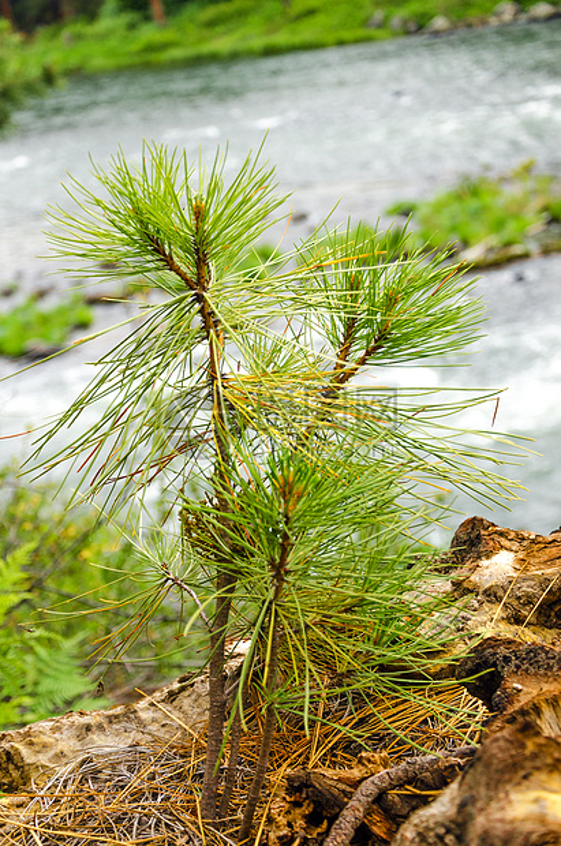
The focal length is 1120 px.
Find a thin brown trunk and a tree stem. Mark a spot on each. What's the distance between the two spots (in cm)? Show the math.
Thin brown trunk: pixel (217, 696), depth ≈ 103.8 cm
Tree stem: pixel (265, 736), depth ≈ 94.9 cm
Difference across the image ≈ 4.7 cm
Depth difference = 103.8 − 94.9 = 8.9 cm
Distance = √(difference across the image² + depth difference²) = √(4.7² + 8.9²) = 10.1 cm
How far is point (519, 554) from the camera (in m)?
1.167
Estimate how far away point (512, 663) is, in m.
0.975
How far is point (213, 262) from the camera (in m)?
0.990
